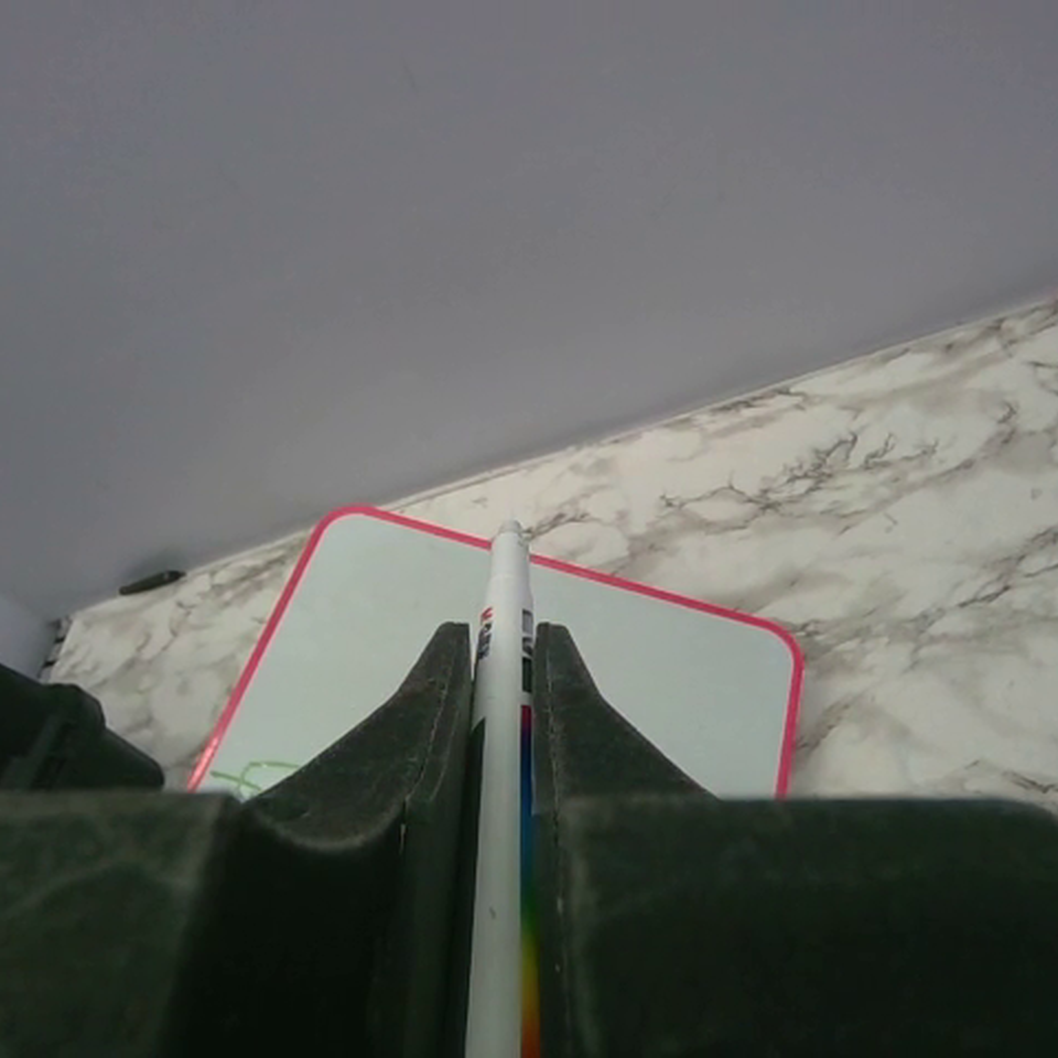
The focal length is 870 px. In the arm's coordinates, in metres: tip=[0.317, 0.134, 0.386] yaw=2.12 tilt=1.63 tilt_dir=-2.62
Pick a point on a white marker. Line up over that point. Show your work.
White marker: at (503, 585)
Where the gripper would land: (510, 648)
Offset right in the picture ≈ -0.003 m
Offset up in the picture ≈ 0.017 m
Picture right, in the arm's axes = (cos(yaw), sin(yaw)) = (cos(2.12), sin(2.12)) = (-0.522, 0.853)
Picture up, in the arm's axes = (-sin(yaw), cos(yaw)) = (-0.853, -0.522)
Move = offset right × picture right + offset up × picture up = -0.003 × (-0.522, 0.853) + 0.017 × (-0.853, -0.522) = (-0.013, -0.011) m
Target = tip + move = (0.317, 0.134) + (-0.013, -0.011) = (0.304, 0.123) m
Distance to move = √((-0.013)² + (-0.011)²) = 0.017 m
Already lined up (within 0.02 m)? 0.017 < 0.02, so yes
